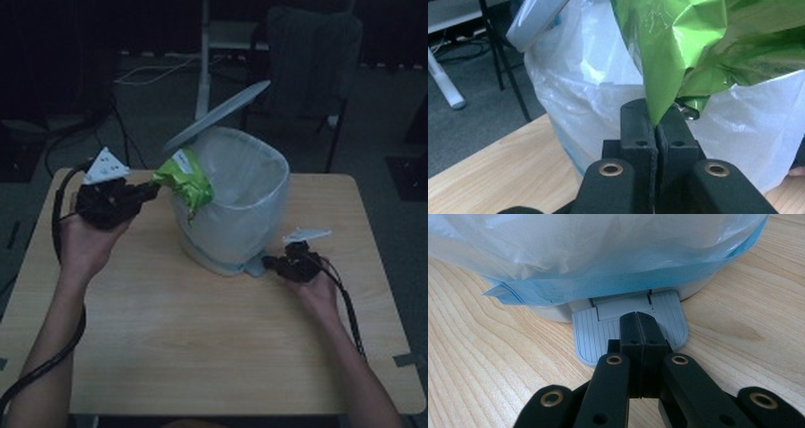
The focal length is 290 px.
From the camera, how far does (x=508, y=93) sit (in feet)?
5.042

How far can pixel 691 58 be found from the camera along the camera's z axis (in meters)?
0.077

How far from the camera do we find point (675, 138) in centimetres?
8.3

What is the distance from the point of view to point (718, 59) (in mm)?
104

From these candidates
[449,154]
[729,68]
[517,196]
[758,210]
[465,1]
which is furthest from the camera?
[465,1]

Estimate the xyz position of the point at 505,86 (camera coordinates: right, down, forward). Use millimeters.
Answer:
(-608, -111, 1572)

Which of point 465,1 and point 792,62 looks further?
point 465,1

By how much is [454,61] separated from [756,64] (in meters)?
2.007

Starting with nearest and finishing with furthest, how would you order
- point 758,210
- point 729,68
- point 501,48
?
point 758,210 < point 729,68 < point 501,48

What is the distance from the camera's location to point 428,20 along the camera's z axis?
1506mm

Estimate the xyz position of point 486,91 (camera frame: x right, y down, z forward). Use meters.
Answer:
(-0.699, -0.081, 1.551)

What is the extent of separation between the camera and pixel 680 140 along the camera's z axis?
3.21 inches

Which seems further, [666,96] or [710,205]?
[666,96]

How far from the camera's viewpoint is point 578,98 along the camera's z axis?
17.0 cm

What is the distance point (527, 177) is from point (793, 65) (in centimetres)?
38.6

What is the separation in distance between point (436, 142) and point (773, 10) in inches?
59.14

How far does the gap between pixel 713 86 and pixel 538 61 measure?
0.395 feet

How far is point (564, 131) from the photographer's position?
0.650 feet

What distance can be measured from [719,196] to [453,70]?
194.0 cm

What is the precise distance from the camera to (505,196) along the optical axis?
15.41 inches

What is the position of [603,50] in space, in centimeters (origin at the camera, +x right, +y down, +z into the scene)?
(-1.3, -6.0, 31.0)

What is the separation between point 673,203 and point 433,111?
1659mm

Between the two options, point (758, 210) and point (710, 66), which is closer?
point (758, 210)
